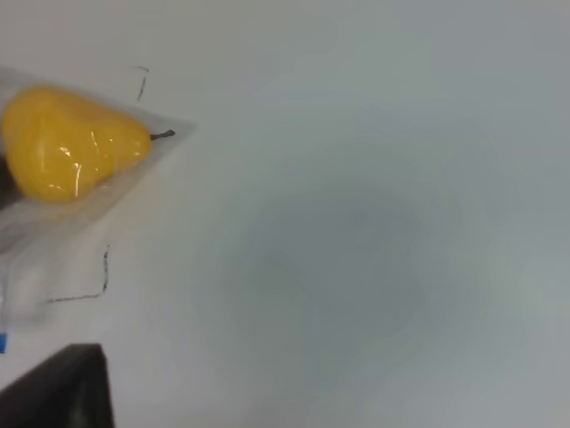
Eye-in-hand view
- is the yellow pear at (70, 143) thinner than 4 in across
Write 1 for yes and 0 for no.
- 1
